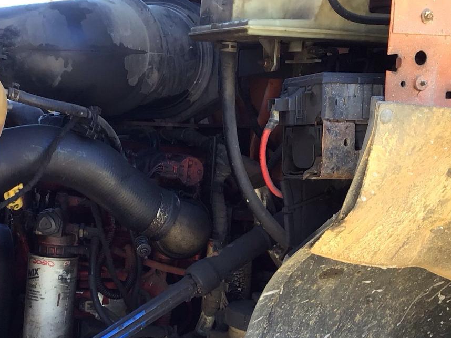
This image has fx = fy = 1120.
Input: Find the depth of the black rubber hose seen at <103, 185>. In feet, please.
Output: 6.5
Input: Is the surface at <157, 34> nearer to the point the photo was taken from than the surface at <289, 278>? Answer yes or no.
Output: No.
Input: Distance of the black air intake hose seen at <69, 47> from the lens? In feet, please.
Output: 6.5
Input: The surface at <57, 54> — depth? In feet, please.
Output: 6.5
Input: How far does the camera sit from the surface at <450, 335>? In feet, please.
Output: 6.6
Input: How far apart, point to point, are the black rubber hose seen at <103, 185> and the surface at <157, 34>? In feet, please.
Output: 1.0
